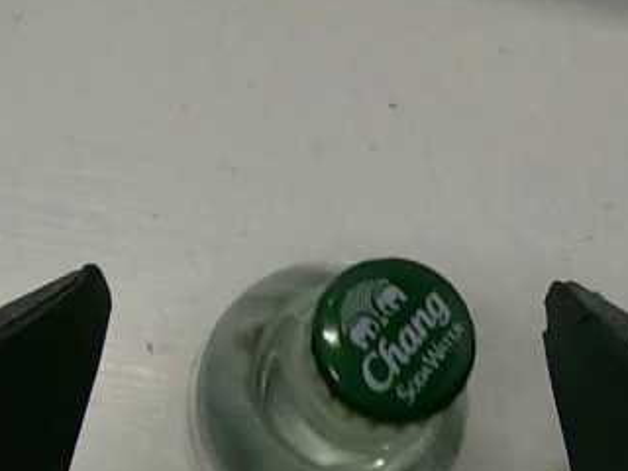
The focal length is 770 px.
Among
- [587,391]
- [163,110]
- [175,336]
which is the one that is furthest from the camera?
[163,110]

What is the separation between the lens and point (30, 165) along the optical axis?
0.30 m

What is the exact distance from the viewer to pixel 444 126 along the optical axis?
331 millimetres

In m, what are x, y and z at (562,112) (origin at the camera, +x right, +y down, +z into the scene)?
(0.114, -0.056, 0.344)

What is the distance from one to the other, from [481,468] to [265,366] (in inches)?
6.57

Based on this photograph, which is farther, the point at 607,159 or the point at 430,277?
the point at 607,159

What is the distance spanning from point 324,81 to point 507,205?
0.09 m

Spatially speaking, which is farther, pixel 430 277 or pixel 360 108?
pixel 360 108

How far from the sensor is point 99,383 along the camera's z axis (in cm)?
27.3

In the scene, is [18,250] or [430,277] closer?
[430,277]

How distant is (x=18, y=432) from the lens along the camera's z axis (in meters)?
0.12

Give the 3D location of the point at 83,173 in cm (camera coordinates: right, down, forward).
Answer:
(-8.8, -2.4, 29.9)

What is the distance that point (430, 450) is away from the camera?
147 mm

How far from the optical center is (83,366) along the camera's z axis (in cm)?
14.0

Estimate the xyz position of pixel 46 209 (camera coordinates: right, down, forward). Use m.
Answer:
(-0.100, -0.010, 0.292)

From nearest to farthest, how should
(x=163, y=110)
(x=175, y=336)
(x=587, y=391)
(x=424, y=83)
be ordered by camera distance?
(x=587, y=391), (x=175, y=336), (x=163, y=110), (x=424, y=83)

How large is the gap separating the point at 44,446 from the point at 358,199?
204 millimetres

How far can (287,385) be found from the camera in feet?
0.45

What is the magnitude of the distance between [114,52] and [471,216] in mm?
163

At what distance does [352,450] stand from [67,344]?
0.05m

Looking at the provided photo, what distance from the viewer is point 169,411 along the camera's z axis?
0.27 m

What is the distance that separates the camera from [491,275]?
12.22 inches

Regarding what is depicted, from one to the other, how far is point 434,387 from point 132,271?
19.1cm
